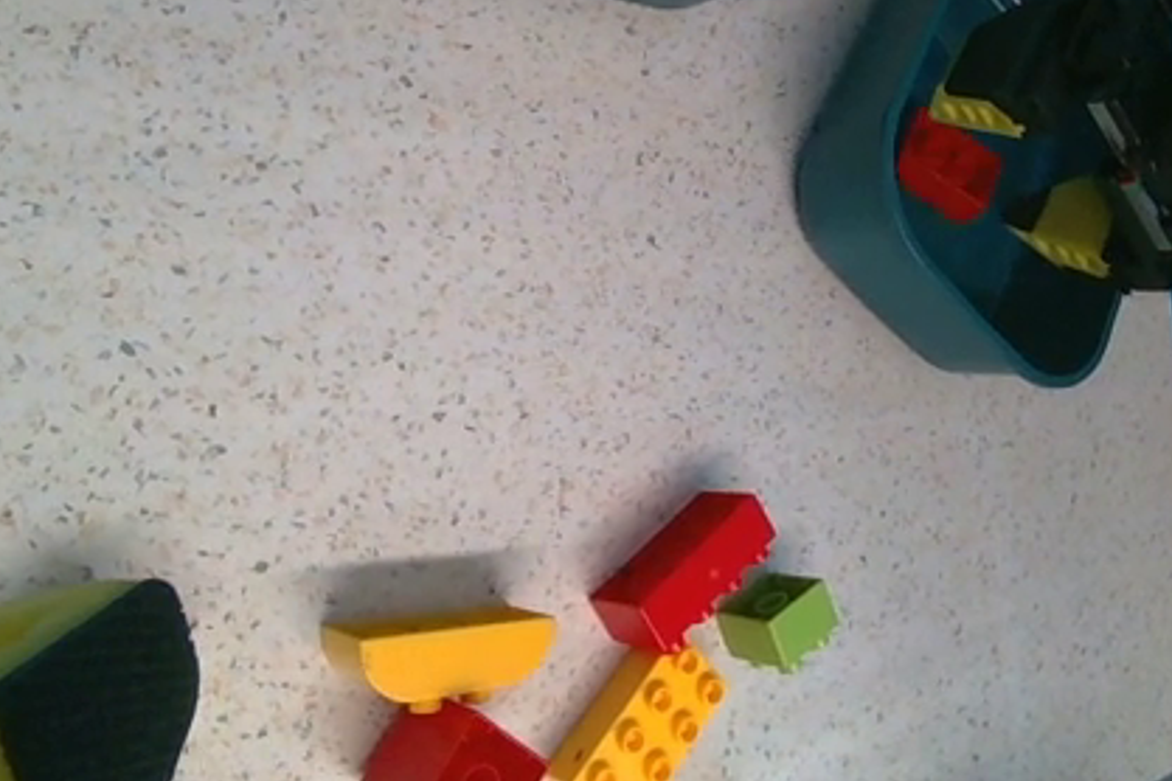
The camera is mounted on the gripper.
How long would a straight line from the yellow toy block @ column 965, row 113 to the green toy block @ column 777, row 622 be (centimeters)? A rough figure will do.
21

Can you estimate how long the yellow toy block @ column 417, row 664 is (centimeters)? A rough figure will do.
6

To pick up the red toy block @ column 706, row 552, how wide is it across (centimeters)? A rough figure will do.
3

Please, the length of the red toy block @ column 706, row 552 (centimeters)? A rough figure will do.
7

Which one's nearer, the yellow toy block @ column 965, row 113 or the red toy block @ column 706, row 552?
red toy block

